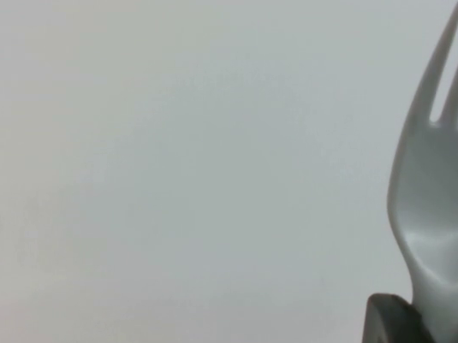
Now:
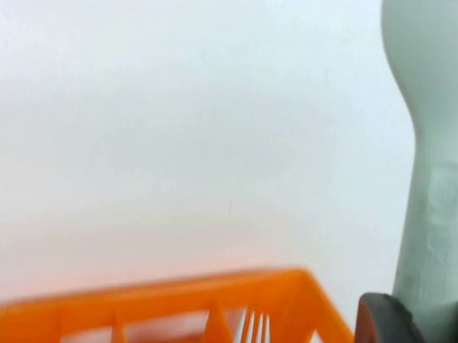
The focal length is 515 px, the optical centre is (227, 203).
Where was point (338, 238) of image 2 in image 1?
out of view
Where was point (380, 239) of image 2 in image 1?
out of view
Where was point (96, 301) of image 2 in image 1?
out of view
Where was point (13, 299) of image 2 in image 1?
out of view
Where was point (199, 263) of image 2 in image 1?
out of view
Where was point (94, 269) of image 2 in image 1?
out of view
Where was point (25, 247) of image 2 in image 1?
out of view
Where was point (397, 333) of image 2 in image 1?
on the gripper
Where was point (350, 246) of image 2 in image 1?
out of view
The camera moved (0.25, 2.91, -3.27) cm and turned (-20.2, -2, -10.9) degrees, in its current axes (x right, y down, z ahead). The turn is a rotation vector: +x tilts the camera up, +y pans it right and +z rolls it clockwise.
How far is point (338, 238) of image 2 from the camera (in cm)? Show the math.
In image 1: out of view, so can't triangulate
Depth by eye: about 39.9 cm
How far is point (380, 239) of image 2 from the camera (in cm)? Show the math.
In image 1: out of view, so can't triangulate
Depth by eye: about 42.2 cm
